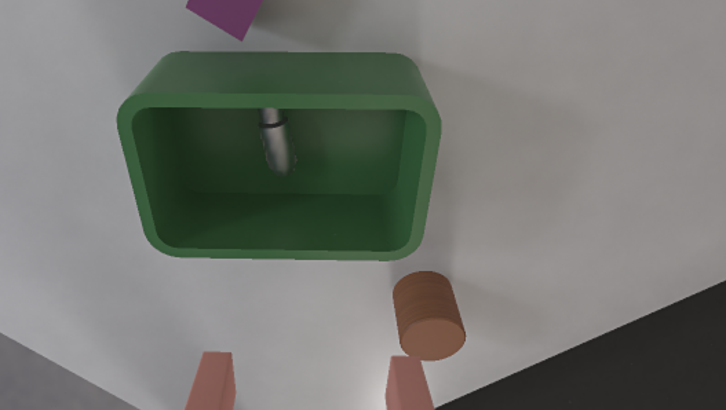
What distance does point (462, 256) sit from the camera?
37.4 centimetres

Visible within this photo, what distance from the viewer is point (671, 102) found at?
0.317 metres

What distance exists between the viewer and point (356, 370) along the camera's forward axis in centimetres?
44.2

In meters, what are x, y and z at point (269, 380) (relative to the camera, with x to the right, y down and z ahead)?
(-0.090, 0.165, 0.444)

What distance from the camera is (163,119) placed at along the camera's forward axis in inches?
10.99

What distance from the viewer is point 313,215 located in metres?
0.309

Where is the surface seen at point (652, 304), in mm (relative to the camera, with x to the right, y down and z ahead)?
(226, 81, 413)

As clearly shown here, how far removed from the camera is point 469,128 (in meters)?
0.316

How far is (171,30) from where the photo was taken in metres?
0.269

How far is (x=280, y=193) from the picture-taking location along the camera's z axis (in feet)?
1.078
